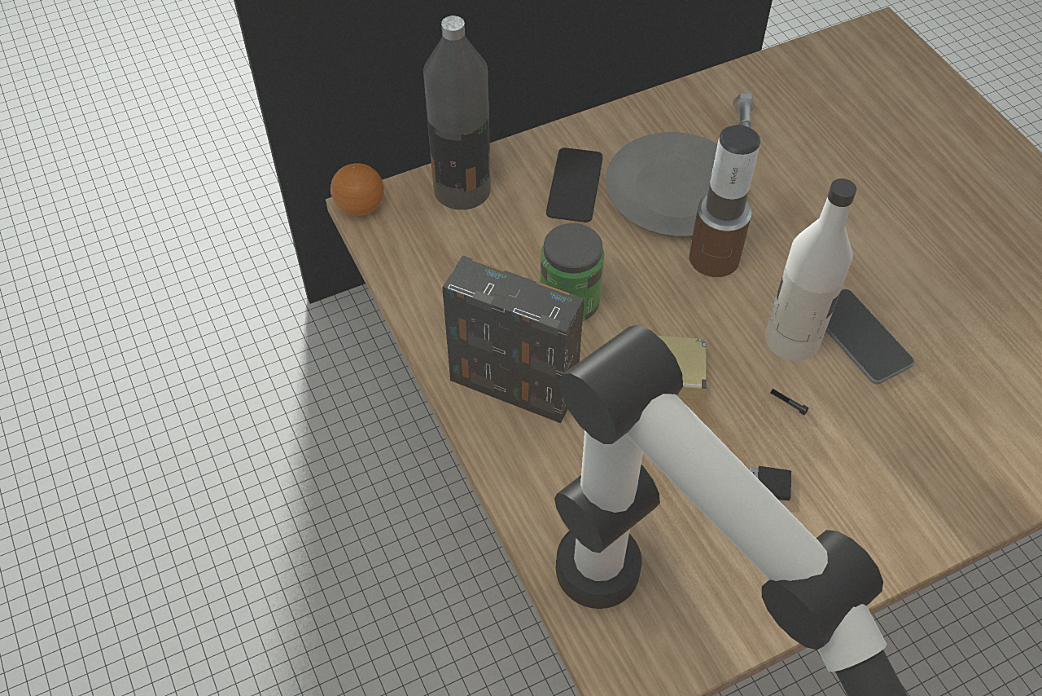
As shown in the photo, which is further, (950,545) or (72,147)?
(72,147)

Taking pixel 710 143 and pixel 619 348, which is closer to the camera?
pixel 619 348

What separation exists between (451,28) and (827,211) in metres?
0.536

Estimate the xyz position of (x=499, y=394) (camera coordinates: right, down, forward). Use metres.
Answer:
(-0.029, 0.062, 1.499)

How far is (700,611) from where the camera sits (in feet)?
4.391

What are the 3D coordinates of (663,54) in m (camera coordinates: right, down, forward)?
(0.289, -0.596, 2.299)

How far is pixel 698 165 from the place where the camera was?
175.6 cm

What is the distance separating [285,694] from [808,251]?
1.153m

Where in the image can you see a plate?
[662,180]

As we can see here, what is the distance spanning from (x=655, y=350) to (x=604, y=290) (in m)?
0.606

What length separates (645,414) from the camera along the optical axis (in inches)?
39.98

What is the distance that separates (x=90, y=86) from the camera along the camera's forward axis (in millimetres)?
2778

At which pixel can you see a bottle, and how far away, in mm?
[812,279], 1407 mm

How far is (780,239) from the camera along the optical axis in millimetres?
1674

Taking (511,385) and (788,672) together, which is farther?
(788,672)

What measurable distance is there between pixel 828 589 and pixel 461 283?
567 mm

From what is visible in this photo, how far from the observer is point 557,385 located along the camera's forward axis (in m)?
1.419

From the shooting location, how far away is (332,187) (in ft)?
5.449

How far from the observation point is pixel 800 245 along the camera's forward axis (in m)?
1.402
